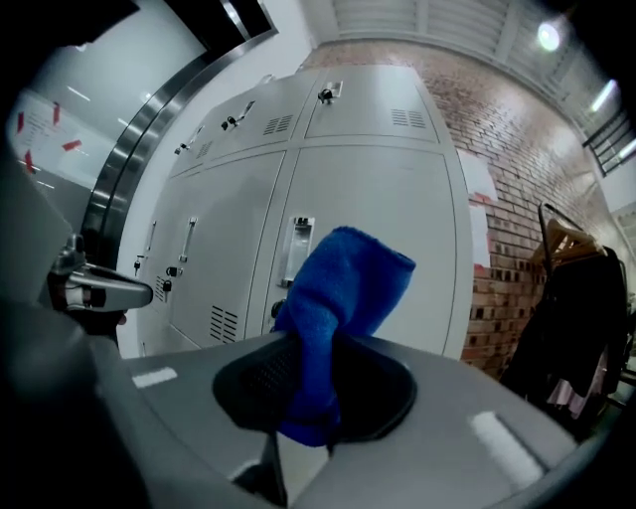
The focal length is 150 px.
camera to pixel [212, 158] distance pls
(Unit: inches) 13.1
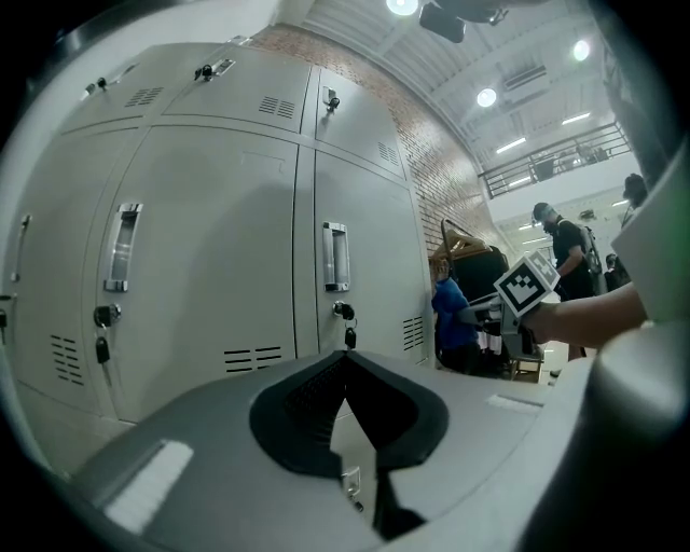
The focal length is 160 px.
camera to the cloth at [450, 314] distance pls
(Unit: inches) 11.6
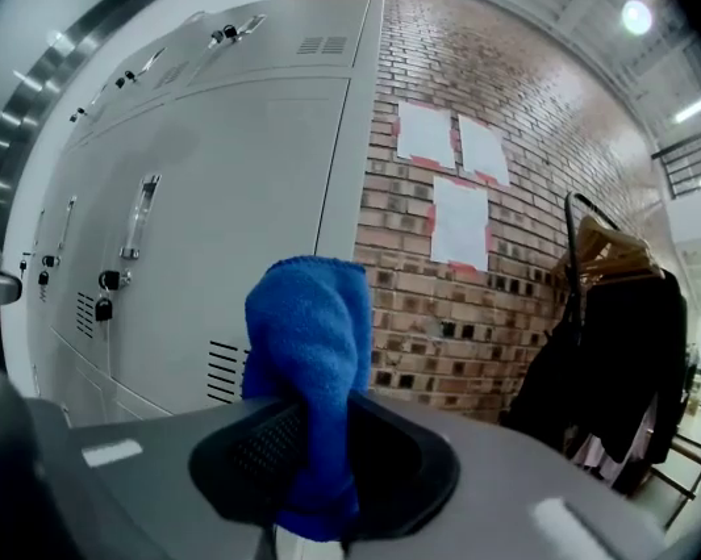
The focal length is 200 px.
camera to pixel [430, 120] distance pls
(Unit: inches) 25.9
